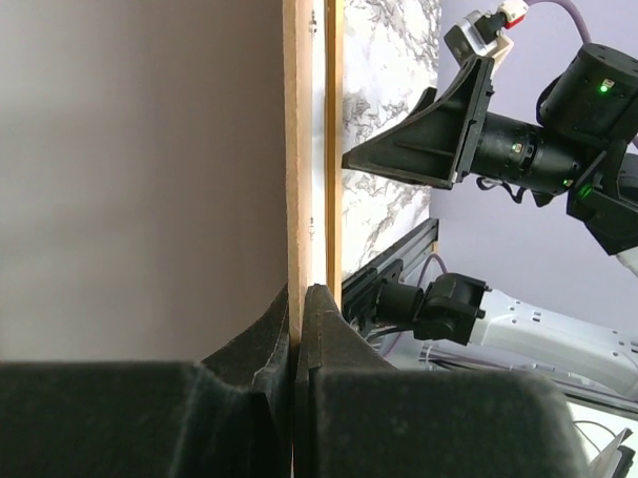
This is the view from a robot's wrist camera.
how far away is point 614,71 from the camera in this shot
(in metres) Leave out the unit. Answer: 0.303
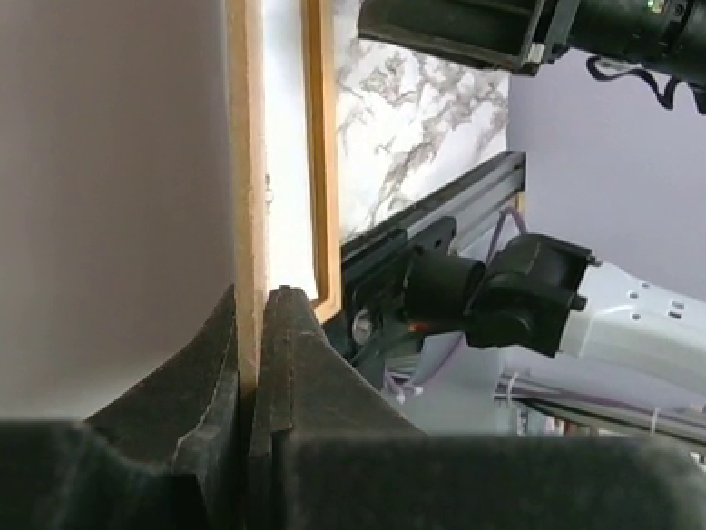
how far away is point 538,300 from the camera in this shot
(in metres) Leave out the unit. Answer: 0.538
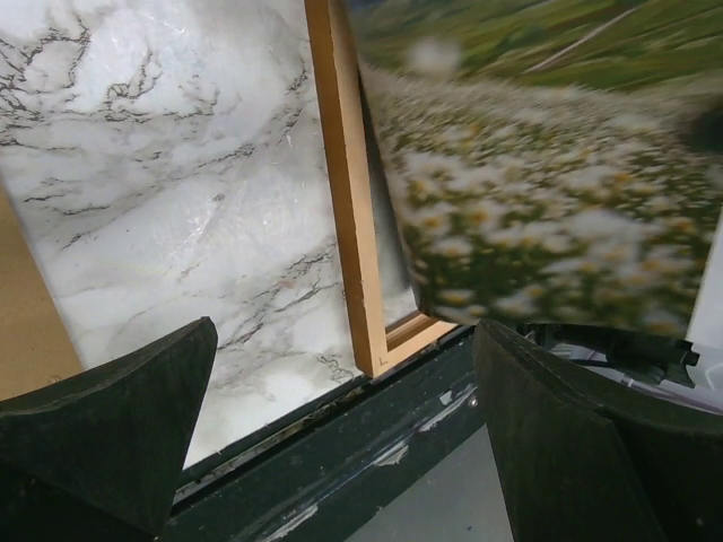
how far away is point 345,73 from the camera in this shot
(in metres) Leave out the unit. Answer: 0.235
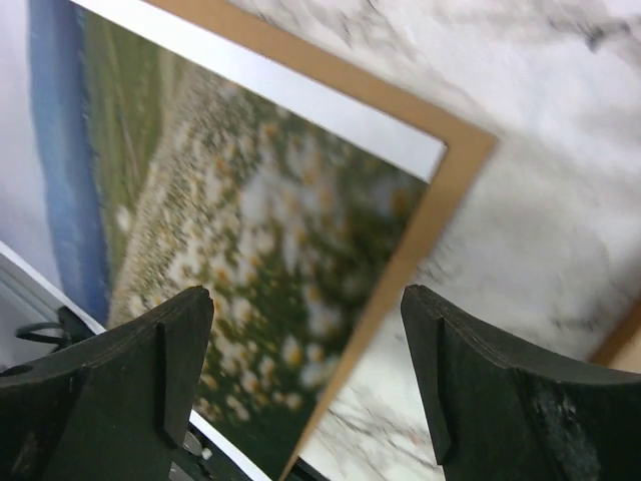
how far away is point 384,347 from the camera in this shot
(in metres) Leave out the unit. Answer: 0.205
